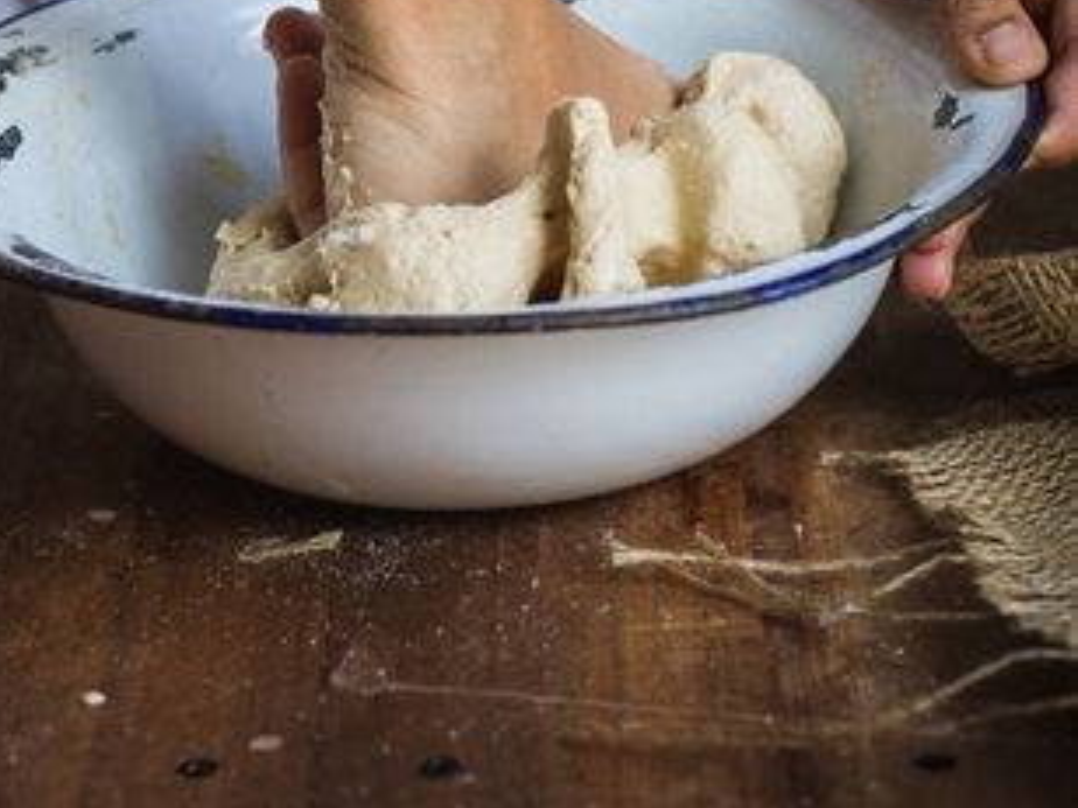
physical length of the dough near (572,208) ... 18.0 cm
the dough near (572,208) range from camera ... 111.1 cm
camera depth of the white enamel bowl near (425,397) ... 107.0 cm
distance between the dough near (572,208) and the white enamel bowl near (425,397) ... 7.5 cm
